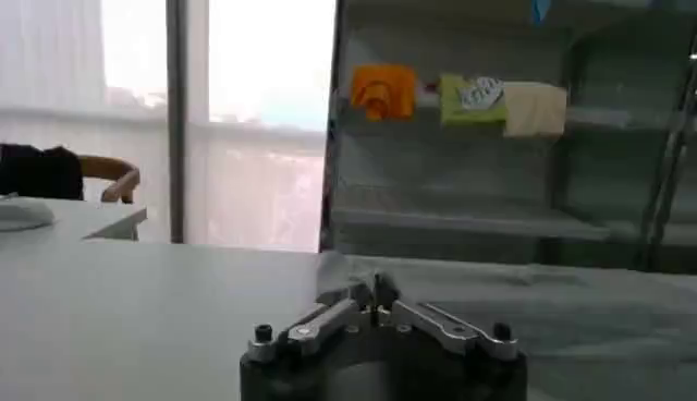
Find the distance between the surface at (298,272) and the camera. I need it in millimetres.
467 millimetres
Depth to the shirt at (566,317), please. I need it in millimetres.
412 millimetres
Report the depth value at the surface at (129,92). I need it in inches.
62.8 inches
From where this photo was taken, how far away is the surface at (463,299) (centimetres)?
43.6 centimetres
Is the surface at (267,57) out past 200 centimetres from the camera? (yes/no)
no
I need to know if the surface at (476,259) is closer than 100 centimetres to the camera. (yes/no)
no
